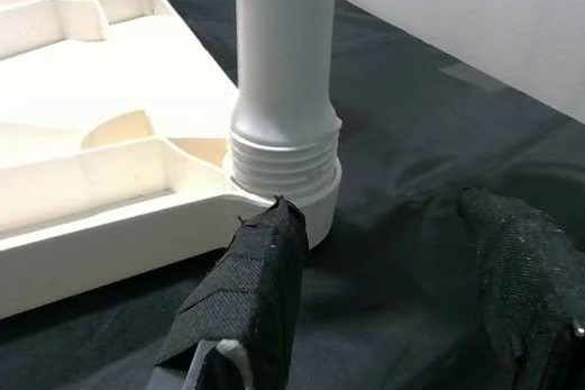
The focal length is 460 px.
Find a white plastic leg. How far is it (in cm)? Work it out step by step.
Position in the image: (284, 124)
Opposite edges: (240, 50), (329, 52)
Apparent size = sqrt((329 - 240)^2 + (52 - 50)^2) = 89 px
True size: about 3.4 cm
Distance from the camera = focal length * true size / apparent size = 460 * 3.4 / 89 = 17.6 cm
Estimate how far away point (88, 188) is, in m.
0.20
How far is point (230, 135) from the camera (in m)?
0.19
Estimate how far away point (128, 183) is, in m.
0.21
